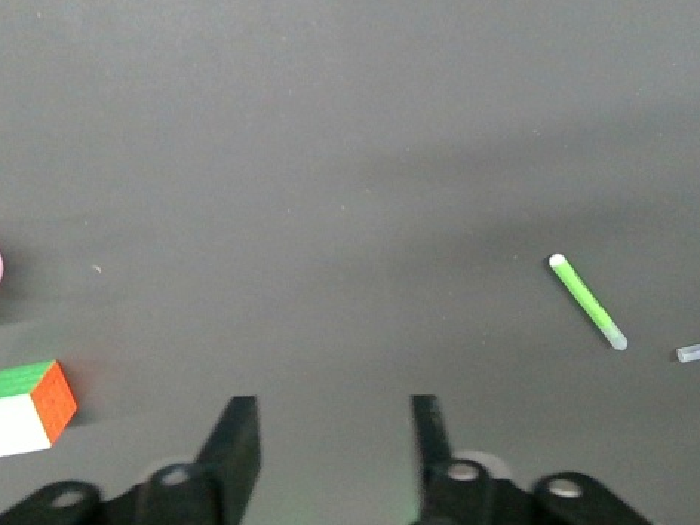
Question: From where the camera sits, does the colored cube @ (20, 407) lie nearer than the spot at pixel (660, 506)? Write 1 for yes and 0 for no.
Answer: 1

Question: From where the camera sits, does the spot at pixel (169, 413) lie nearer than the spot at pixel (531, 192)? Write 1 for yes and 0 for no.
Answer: 0

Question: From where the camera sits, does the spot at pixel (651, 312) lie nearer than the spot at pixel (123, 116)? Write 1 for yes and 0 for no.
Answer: 0

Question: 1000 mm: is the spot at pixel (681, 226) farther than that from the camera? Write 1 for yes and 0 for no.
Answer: 0

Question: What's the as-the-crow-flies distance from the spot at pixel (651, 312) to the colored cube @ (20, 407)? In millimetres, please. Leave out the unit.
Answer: 622

